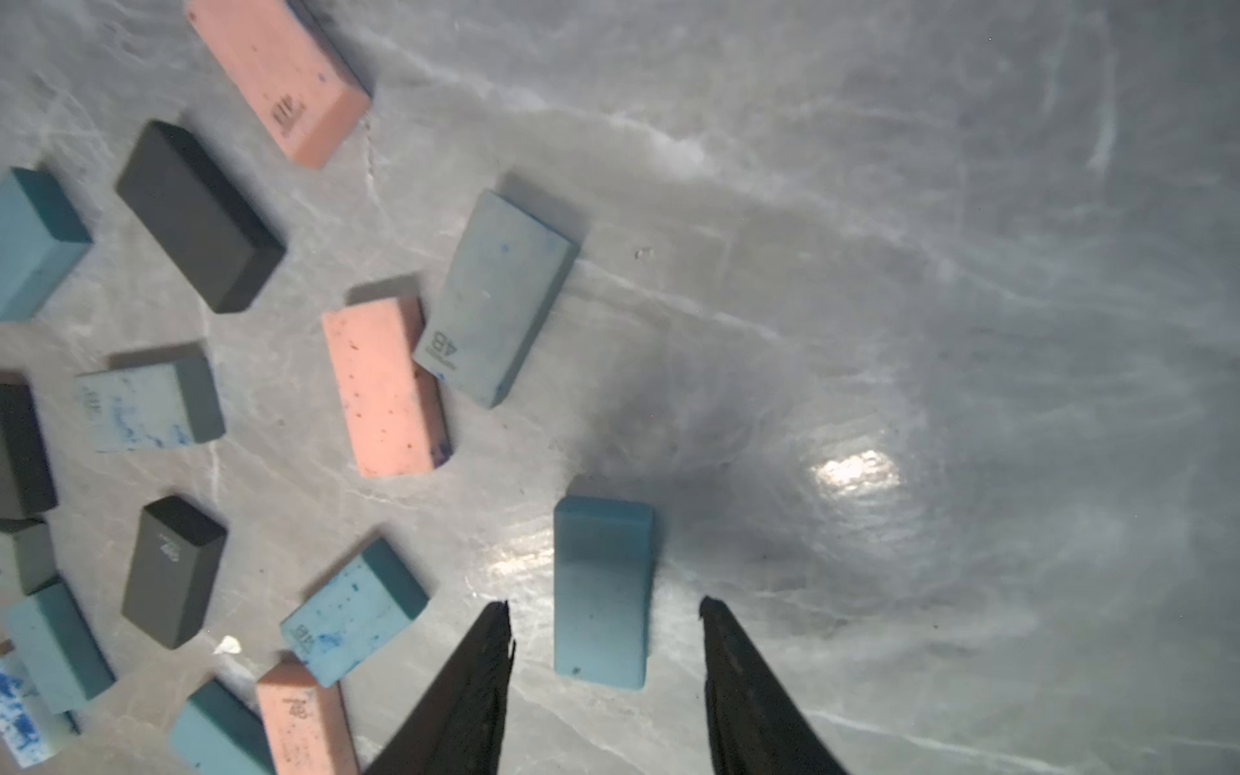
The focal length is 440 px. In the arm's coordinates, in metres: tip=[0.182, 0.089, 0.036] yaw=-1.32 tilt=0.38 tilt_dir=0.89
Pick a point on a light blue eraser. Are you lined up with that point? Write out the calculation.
Light blue eraser: at (602, 595)
Going straight down, the gripper lands at: (623, 581)
Gap right in the image ≈ -0.005 m
Gap up in the image ≈ -0.005 m
Image right, in the arm's axes = (cos(yaw), sin(yaw)) = (cos(-1.32), sin(-1.32)) = (0.248, -0.969)
Image up, in the arm's axes = (-sin(yaw), cos(yaw)) = (0.969, 0.248)
Move = gap right × image right + gap up × image up = -0.005 × (0.248, -0.969) + (-0.005) × (0.969, 0.248) = (-0.006, 0.004) m
Target = tip + move = (0.182, 0.089) + (-0.006, 0.004) = (0.176, 0.093) m
Length of the move = √((-0.006)² + 0.004²) = 0.007 m
Lined up (within 0.02 m)? 0.007 < 0.02, so yes
